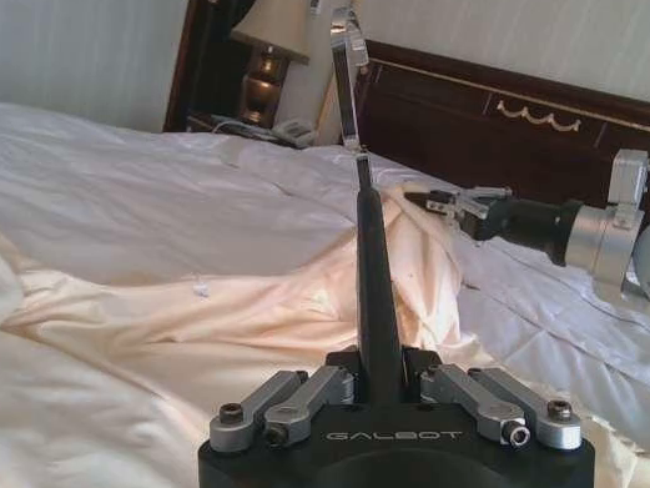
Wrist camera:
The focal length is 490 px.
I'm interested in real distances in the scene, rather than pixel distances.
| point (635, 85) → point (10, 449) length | 6.8 feet |
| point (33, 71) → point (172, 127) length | 3.1 feet |
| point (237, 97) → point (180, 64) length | 1.5 feet |
